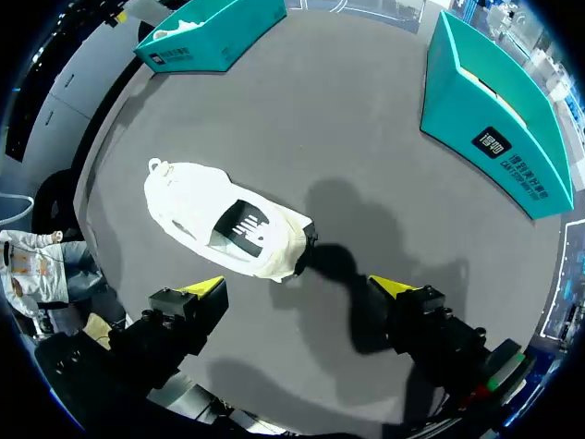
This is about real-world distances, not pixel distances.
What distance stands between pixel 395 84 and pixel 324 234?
301mm

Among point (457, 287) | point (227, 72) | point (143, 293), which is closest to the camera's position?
point (457, 287)

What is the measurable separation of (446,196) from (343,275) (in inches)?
7.76

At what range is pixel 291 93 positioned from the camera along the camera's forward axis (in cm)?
28.9

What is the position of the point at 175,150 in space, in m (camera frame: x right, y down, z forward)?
(-0.233, -0.134, 0.320)

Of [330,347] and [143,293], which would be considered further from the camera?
[143,293]

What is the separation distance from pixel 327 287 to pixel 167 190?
0.237 metres

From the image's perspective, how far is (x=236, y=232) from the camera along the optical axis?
0.235 m

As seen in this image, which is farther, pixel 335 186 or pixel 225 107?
pixel 225 107

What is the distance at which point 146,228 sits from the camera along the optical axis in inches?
12.28

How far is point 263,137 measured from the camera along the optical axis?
0.287 metres

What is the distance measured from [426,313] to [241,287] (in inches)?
9.77

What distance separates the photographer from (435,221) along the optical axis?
0.226 meters

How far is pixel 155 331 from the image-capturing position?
0.051 meters

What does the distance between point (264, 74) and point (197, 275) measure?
0.389m

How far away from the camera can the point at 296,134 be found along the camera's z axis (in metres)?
0.278

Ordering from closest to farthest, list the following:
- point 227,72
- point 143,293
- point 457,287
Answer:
1. point 457,287
2. point 143,293
3. point 227,72

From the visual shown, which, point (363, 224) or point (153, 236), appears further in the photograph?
point (153, 236)

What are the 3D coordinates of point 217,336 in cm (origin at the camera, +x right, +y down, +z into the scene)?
(-12.2, 19.3, 26.2)

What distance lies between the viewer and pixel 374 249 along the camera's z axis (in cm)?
24.0

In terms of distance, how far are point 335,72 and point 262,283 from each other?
37.9cm

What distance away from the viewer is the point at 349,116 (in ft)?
0.874

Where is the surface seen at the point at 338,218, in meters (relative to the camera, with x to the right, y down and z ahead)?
(0.061, -0.001, 0.253)
